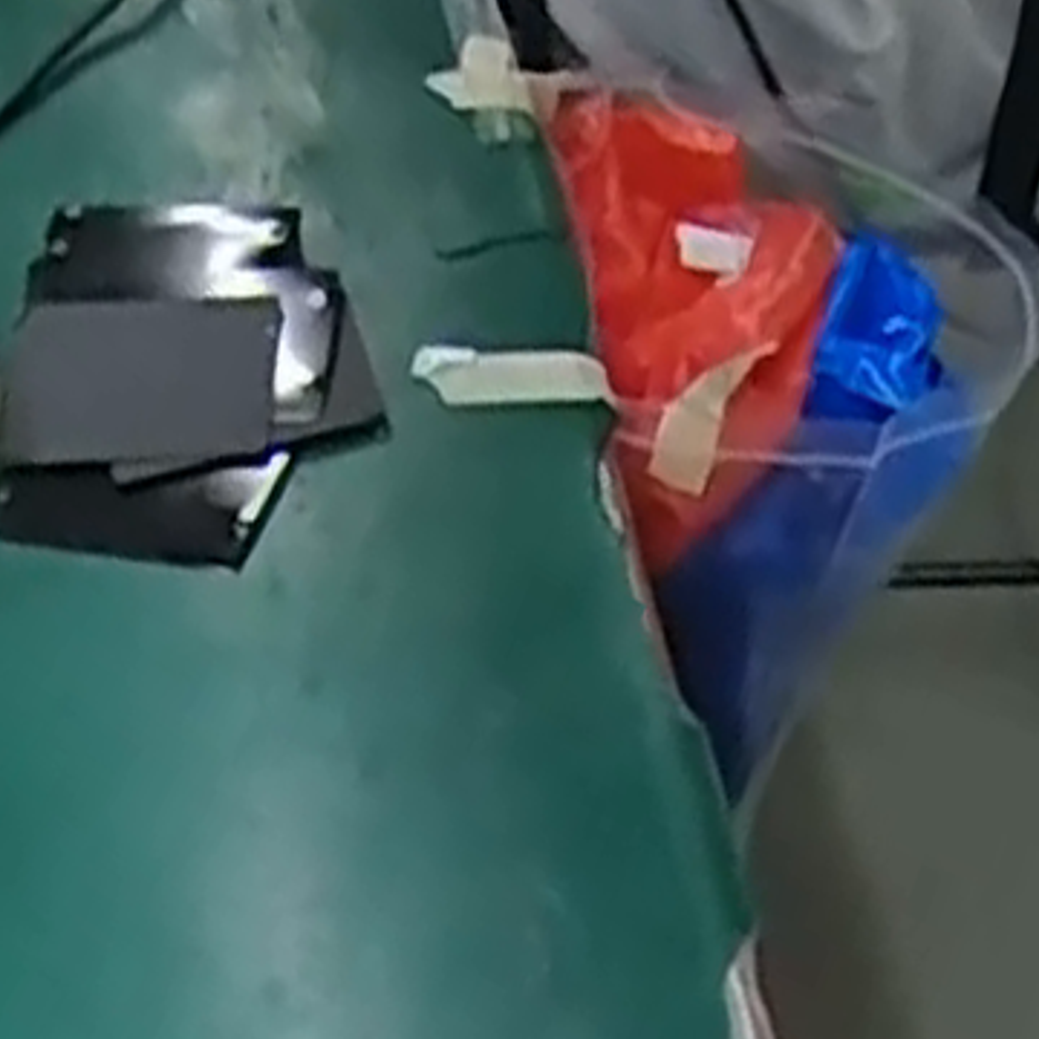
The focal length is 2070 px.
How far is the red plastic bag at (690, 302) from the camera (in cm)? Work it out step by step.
Edge pixels: (564, 88), (666, 572)
Physical span ≈ 16.0 cm
Span in the image = sqrt((666 - 564)^2 + (572 - 88)^2) = 495 px
Depth = focal length * physical span / span in the image = 2070 * 16.0 / 495 = 66.9 cm
